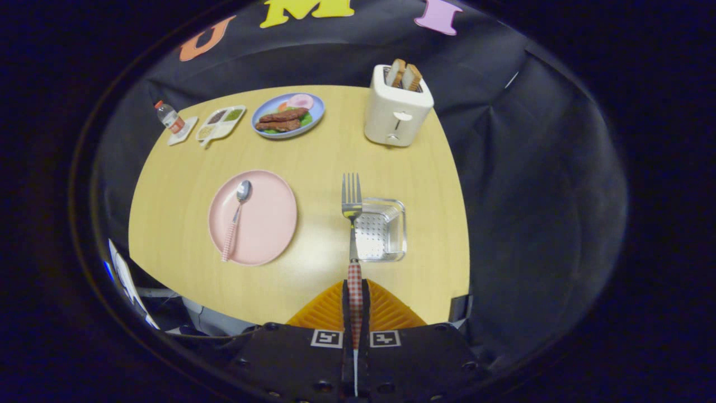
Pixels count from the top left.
how far is it the pink plate at [274, 223] to the cutlery holder at [391, 229]
=> approximately 22.3 centimetres
Give me the range from the camera to the round wooden table at [313, 151].
=> approximately 38.9 centimetres
Camera distance of the cutlery holder at [391, 229]?
=> approximately 33.5 centimetres
What's the distance from my viewpoint to the spoon at [236, 219]?
=> approximately 30.2 centimetres
What's the length of the vector from the spoon at [236, 219] to the round wooden table at [313, 151]?
=> approximately 24.2 centimetres
How much distance separates the camera from the cream toaster at [394, 112]?
=> approximately 30.0 centimetres
